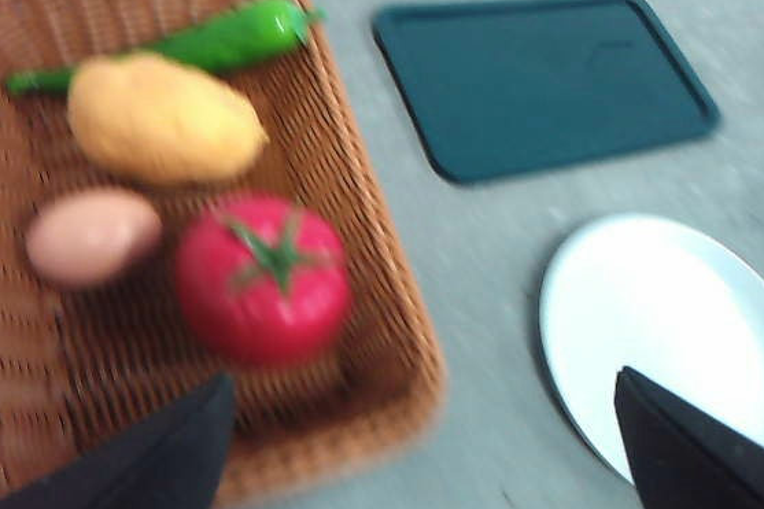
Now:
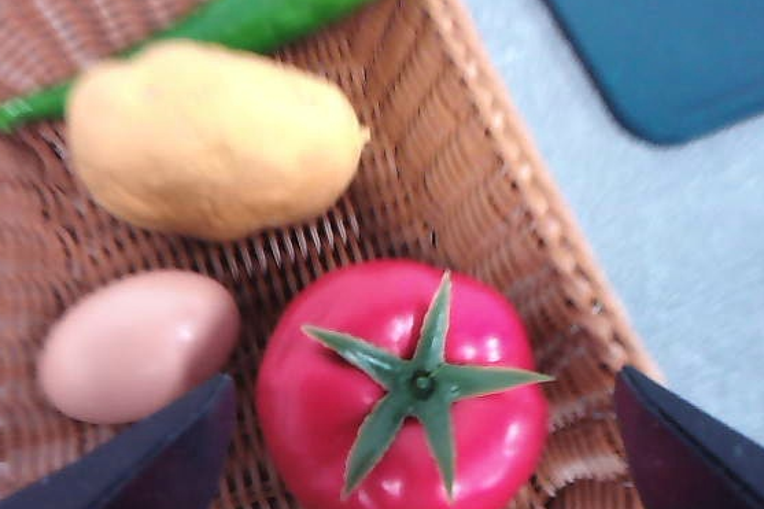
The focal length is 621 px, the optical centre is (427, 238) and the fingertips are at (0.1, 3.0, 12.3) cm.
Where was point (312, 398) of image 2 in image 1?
[211, 256]
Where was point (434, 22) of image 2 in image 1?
[318, 78]
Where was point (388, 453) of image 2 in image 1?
[253, 289]
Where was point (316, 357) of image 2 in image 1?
[217, 236]
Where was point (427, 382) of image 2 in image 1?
[282, 261]
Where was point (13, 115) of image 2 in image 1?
[21, 86]
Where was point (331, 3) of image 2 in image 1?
[253, 51]
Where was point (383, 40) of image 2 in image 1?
[284, 85]
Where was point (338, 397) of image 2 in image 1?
[226, 257]
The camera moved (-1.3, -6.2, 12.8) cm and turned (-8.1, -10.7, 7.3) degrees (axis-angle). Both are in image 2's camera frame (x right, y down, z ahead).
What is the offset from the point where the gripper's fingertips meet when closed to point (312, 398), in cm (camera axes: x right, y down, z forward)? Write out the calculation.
In image 1: (211, 256)
Lens distortion: small
Corrected for the turn = (211, 256) rotated by (8.1, 10.7, -7.3) degrees = (332, 188)
Parallax in y = 188 - 398 = -210 px
Pixels from centre = 188 - 238 = -50 px
Depth = (focal length * move down - pixels from centre * move ahead) / parallax = (621 * (-6.2) - (-50) * 12.8) / (-210) = (-3850.2 - (-640)) / (-210) = -3210.2 / (-210) = 15.3 cm
Right of the camera = (x - centre x) * depth / focal length = (312 - 427) * 15.3 / 621 = -2.8 cm
Down from the camera = (y - centre y) * depth / focal length = (398 - 238) * 15.3 / 621 = 3.9 cm
Offset = (right, down, depth) - fingertips = (-2.8, 3.9, 15.3) - (0.1, 3.0, 12.3) = (-2.9, 0.9, 3.0) cm
Is that point where the fingertips would close? no
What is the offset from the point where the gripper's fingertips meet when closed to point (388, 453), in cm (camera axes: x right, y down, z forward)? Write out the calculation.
In image 1: (253, 289)
Lens distortion: small
Corrected for the turn = (253, 289) rotated by (8.1, 10.7, -7.3) degrees = (375, 214)
Parallax in y = 214 - 453 = -239 px
Pixels from centre = 214 - 238 = -24 px
Depth = (focal length * move down - pixels from centre * move ahead) / parallax = (621 * (-6.2) - (-24) * 12.8) / (-239) = (-3850.2 - (-307.2)) / (-239) = -3543 / (-239) = 14.8 cm
Right of the camera = (x - centre x) * depth / focal length = (388 - 427) * 14.8 / 621 = -0.9 cm
Down from the camera = (y - centre y) * depth / focal length = (453 - 238) * 14.8 / 621 = 5.1 cm
Offset = (right, down, depth) - fingertips = (-0.9, 5.1, 14.8) - (0.1, 3.0, 12.3) = (-1.0, 2.1, 2.5) cm
Is that point where the fingertips would close? no
